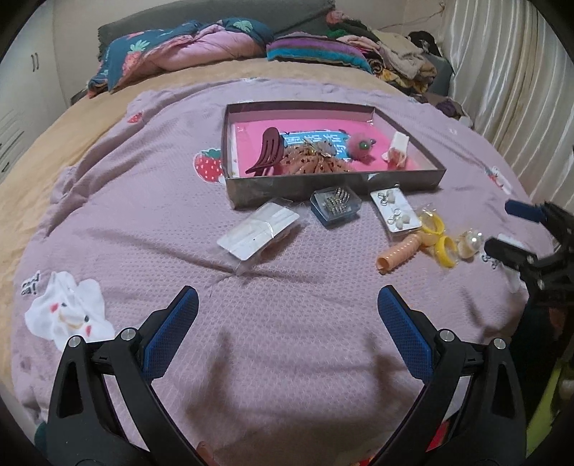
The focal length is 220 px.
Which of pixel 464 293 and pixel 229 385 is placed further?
pixel 464 293

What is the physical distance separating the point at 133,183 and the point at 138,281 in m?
0.16

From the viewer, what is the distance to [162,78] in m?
0.75

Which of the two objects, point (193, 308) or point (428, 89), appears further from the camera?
point (428, 89)

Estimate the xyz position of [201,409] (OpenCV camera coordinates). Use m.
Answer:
(-0.059, 0.126, 0.107)

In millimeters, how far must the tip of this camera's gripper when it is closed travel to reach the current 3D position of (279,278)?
47

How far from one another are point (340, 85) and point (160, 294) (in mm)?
717

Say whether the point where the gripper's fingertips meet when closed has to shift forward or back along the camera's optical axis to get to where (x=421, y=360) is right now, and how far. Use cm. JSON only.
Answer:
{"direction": "back", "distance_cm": 7.1}

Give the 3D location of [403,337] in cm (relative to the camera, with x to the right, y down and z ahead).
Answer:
(5.0, 4.7, 7.7)

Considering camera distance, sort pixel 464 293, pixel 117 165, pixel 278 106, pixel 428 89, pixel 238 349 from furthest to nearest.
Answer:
1. pixel 428 89
2. pixel 278 106
3. pixel 117 165
4. pixel 464 293
5. pixel 238 349

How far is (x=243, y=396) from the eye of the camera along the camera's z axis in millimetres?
116

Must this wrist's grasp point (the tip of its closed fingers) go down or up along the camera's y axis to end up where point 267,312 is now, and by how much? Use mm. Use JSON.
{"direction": "down", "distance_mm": 28}

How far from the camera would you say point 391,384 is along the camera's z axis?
4.81 inches

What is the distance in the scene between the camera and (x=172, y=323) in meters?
0.08

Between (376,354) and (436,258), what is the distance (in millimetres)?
133

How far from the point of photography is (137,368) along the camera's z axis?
4.6cm

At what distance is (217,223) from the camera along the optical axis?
0.21 meters

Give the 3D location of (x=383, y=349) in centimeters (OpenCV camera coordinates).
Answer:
(7.5, 9.3, 14.0)

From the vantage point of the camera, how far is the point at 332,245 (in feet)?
0.67

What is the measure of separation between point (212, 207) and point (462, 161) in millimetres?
506

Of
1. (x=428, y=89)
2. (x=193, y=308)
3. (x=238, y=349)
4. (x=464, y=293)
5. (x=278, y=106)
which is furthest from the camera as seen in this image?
(x=428, y=89)

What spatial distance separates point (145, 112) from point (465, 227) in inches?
24.42

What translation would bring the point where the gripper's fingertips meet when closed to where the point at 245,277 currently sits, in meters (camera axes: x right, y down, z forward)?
(-0.033, 0.005, 0.044)

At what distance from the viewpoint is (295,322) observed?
0.15 metres

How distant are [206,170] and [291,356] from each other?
0.759 ft

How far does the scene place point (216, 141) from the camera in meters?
0.31

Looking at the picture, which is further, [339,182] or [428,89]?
[428,89]
